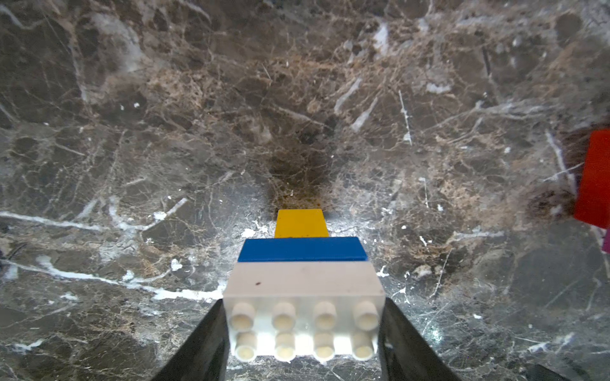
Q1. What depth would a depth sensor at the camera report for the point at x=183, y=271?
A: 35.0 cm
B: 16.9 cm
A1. B

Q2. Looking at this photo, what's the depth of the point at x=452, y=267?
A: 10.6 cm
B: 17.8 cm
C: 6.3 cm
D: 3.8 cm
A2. B

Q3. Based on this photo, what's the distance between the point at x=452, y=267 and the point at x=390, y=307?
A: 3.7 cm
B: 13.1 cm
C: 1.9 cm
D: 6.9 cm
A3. B

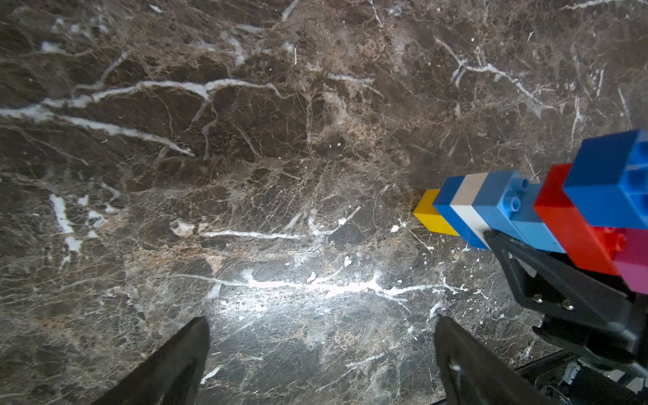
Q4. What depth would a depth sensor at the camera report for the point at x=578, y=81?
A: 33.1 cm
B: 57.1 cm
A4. A

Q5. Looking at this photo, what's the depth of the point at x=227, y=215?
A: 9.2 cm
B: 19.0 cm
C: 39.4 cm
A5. B

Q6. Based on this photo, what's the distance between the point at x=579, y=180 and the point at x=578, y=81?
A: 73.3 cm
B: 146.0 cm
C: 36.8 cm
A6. C

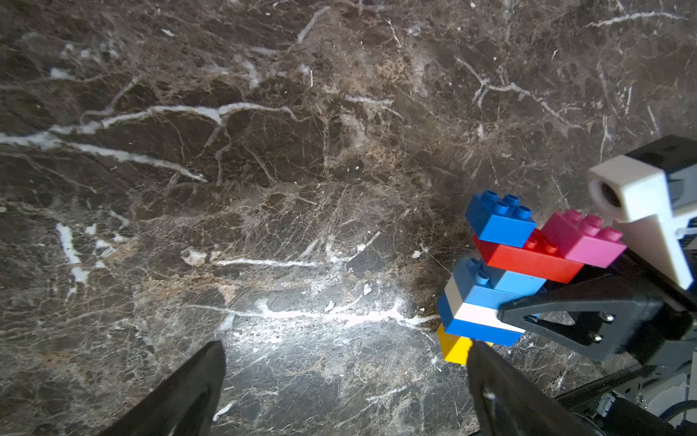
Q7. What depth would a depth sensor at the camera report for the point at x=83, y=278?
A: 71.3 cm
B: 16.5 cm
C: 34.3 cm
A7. B

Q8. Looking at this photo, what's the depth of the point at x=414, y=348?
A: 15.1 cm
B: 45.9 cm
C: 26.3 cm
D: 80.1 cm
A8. C

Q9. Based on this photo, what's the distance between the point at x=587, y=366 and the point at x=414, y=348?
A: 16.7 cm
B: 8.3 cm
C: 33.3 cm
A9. C

